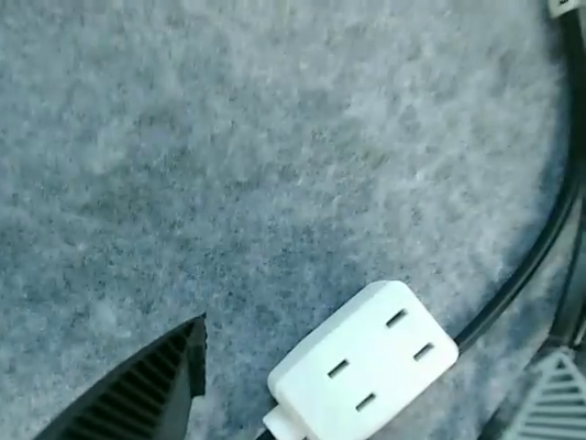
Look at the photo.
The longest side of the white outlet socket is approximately 2.3 inches.
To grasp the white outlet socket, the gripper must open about 1.3 inches.
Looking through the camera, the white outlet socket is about 5.4 inches away.
